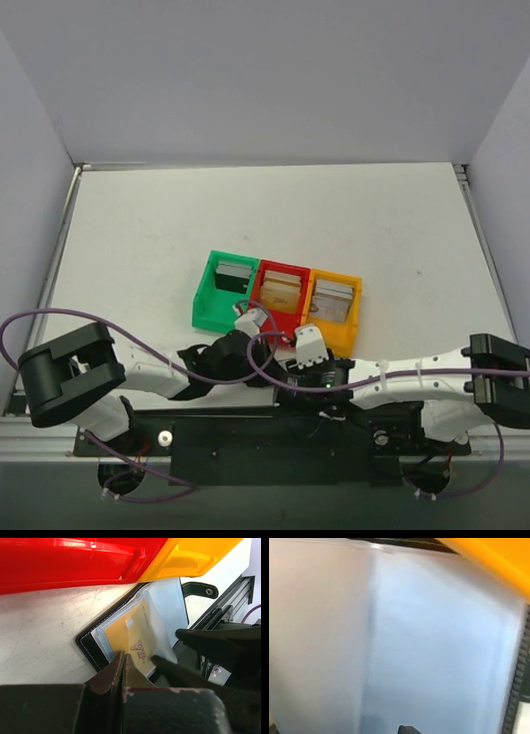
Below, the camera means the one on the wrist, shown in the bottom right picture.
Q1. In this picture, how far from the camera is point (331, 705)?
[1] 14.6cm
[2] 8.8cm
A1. [1]

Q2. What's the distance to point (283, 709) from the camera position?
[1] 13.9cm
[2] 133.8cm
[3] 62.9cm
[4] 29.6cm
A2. [1]

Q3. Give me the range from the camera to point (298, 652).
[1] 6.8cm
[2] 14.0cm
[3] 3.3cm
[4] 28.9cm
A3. [2]

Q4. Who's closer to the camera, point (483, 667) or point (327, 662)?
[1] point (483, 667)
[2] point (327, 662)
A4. [2]

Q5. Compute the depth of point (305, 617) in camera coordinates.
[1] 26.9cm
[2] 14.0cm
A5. [2]

